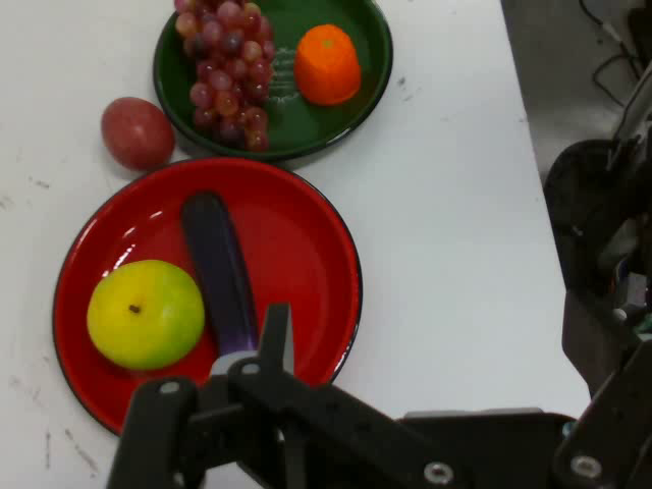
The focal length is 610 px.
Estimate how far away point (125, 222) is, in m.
0.506
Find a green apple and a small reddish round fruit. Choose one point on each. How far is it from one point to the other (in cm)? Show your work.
Green apple: at (145, 313), depth ≈ 43.3 cm
Small reddish round fruit: at (137, 132), depth ≈ 50.9 cm
Gap in the image plane ≈ 14.3 cm
Depth gap = 50.9 - 43.3 = 7.6 cm
Straight-line distance = sqrt(gap in the image plane^2 + depth gap^2) = sqrt(14.3^2 + 7.6^2) = 16.2 cm
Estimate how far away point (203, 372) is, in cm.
46.4
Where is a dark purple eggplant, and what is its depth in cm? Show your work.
Location: (216, 259)
Edges: (195, 279), (245, 265)
Apparent size = sqrt((245 - 195)^2 + (279 - 265)^2) = 52 px
True size ≈ 3.9 cm
Distance = focal length * true size / apparent size = 610 * 3.9 / 52 = 45.8 cm
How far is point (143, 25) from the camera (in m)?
0.612
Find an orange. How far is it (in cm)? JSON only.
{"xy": [328, 63], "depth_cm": 53.6}
